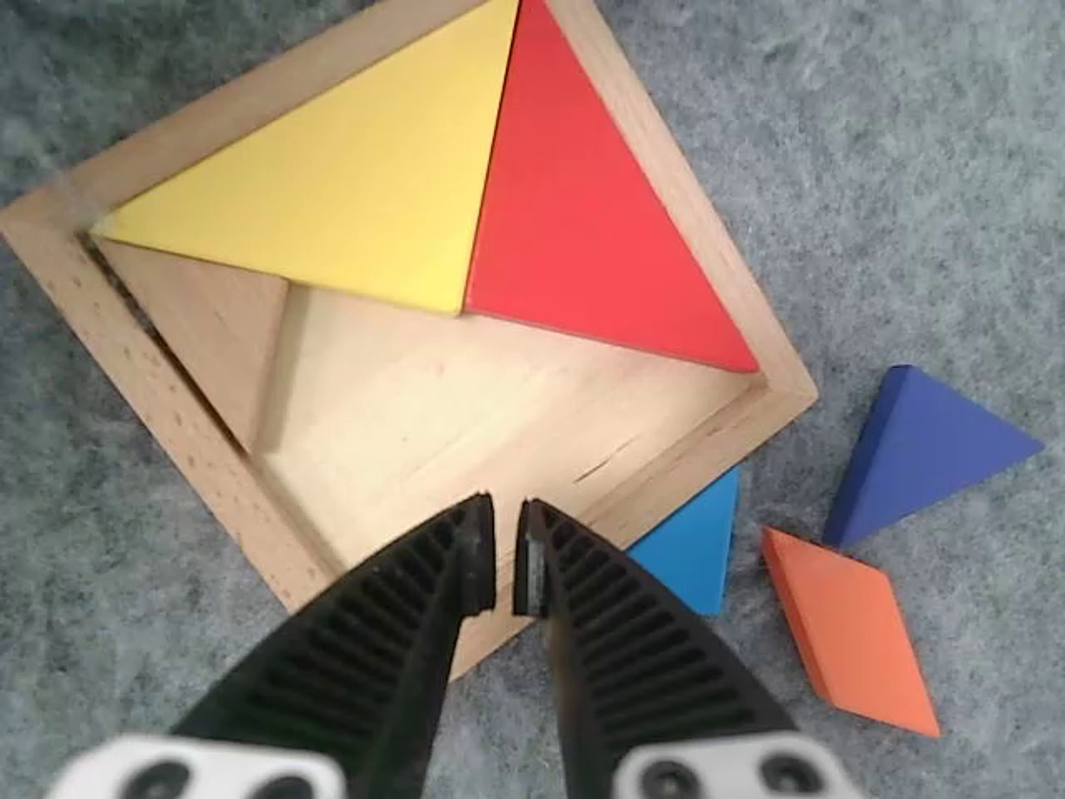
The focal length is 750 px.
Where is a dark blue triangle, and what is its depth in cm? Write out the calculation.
Pixel: (922, 448)
Opposite edges: (880, 385), (936, 501)
Apparent size = √((936 − 880)² + (501 − 385)²) = 129 px
Real size ≈ 3.1 cm
Depth = focal length × real size ÷ apparent size = 750 × 3.1 ÷ 129 = 18.0 cm
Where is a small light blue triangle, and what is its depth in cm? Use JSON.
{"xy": [691, 550], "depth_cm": 16.7}
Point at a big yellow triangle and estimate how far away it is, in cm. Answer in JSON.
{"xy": [360, 185], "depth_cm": 14.9}
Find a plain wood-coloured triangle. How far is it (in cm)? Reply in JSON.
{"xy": [208, 332], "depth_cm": 14.6}
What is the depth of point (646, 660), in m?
0.093
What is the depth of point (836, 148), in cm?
18.8
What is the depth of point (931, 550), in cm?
19.6
